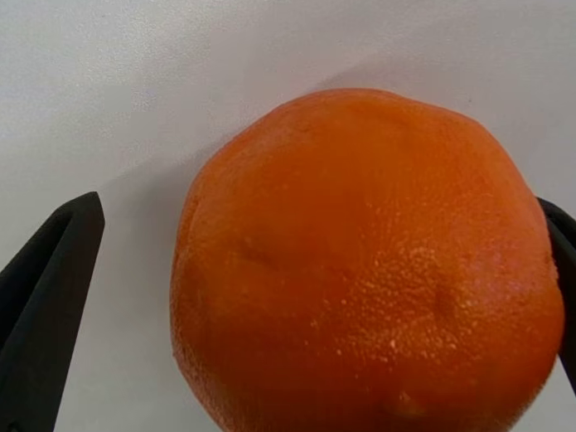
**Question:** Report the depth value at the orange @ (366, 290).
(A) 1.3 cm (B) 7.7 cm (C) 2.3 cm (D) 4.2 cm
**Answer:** B

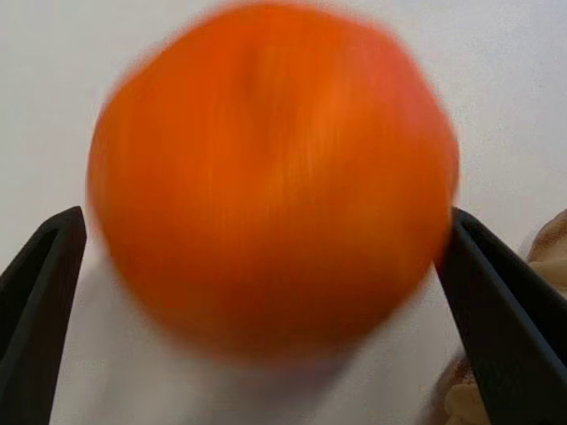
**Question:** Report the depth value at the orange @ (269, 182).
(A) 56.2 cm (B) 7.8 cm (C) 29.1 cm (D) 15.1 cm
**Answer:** B

